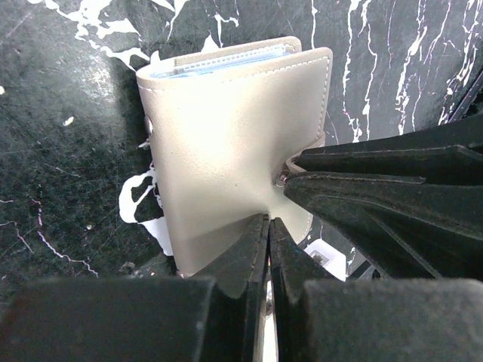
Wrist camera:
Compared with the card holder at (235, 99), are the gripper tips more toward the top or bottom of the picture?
bottom
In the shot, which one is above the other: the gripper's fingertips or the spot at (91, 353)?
the gripper's fingertips
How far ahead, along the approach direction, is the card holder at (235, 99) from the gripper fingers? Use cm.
1.0
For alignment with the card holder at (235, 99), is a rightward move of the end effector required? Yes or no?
no
